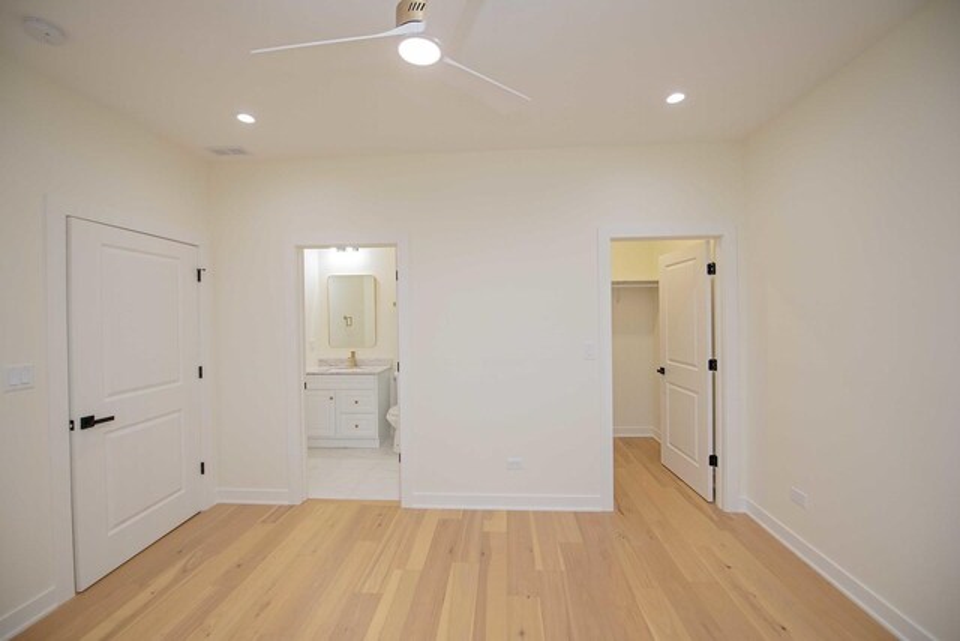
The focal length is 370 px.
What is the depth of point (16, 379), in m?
1.790
